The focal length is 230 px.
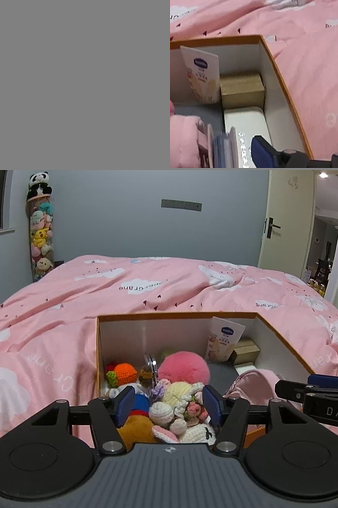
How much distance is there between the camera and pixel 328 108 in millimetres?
268

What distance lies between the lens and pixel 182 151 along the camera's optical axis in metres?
0.167

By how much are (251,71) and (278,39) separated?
167 mm

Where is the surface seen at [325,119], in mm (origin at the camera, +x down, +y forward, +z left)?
(39, 261, -84)

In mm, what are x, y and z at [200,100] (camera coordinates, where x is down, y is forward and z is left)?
(24, 334, 78)

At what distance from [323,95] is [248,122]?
104 millimetres

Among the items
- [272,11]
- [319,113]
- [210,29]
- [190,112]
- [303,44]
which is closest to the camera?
[319,113]

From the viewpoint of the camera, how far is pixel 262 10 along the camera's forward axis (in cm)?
68.1

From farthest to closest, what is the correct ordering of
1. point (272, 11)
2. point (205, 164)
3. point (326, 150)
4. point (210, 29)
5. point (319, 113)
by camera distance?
1. point (272, 11)
2. point (210, 29)
3. point (319, 113)
4. point (326, 150)
5. point (205, 164)

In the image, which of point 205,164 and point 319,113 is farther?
point 319,113

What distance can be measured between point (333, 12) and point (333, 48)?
0.450 metres

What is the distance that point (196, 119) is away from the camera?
199mm

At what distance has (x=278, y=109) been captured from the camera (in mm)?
265

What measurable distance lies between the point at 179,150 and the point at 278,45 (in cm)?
32.6

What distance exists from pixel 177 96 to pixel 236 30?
0.268m

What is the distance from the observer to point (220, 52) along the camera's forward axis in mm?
323

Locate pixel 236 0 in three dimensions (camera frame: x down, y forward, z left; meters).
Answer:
(-0.244, 0.659, 0.044)

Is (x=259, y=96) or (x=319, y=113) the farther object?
(x=259, y=96)

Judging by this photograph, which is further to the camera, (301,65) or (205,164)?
(301,65)

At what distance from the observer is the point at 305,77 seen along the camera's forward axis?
328 mm

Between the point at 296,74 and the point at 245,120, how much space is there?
102 mm

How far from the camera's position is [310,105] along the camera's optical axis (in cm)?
28.6

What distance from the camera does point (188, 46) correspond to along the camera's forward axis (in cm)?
30.8
